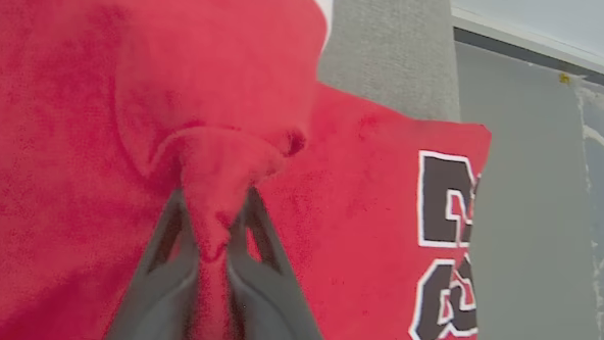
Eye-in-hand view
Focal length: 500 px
(1) The surface at column 123, row 238 vs the surface at column 555, row 313, which is nearer the lens?
Solution: surface at column 123, row 238
(2) The surface at column 372, row 168 vs the surface at column 40, row 240, which is nearer the lens?
Solution: surface at column 40, row 240
(3) Estimate how far from the lens the surface at column 49, row 101 is. [centimeters] Just the number.
Solution: 15.9
